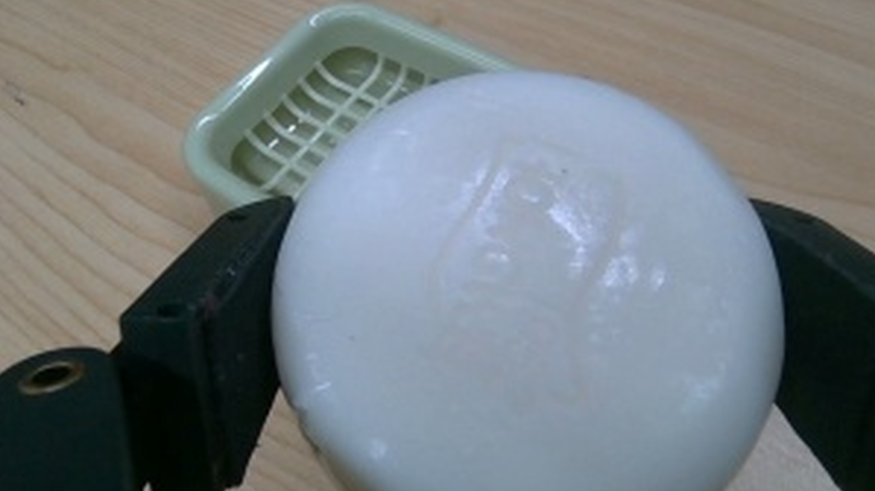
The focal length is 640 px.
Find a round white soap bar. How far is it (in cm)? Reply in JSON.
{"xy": [531, 308], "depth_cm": 7.2}
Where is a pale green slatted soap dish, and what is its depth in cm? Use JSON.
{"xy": [358, 56], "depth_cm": 22.3}
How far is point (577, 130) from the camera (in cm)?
8.2
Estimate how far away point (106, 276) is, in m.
0.20
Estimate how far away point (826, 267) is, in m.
0.08
